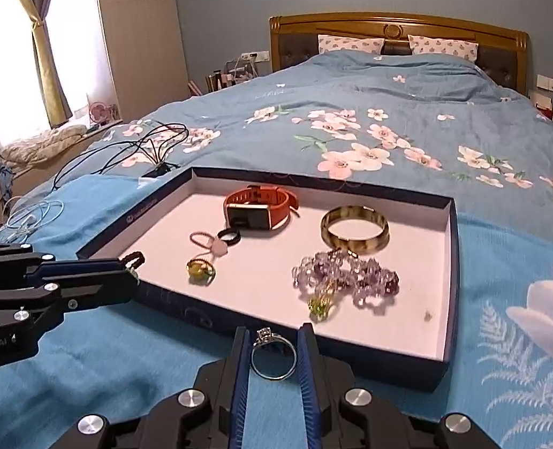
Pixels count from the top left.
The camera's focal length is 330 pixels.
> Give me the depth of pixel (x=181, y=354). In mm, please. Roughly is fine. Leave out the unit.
197
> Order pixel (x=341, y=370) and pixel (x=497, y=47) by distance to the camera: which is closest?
pixel (x=341, y=370)
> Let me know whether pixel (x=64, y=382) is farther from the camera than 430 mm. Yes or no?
no
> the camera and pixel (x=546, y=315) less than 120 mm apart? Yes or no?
no
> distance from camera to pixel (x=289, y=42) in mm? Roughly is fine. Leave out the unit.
2127
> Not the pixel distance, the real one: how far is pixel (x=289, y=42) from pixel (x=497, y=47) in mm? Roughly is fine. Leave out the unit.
1428
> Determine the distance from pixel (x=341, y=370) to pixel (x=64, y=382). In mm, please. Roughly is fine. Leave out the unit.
199
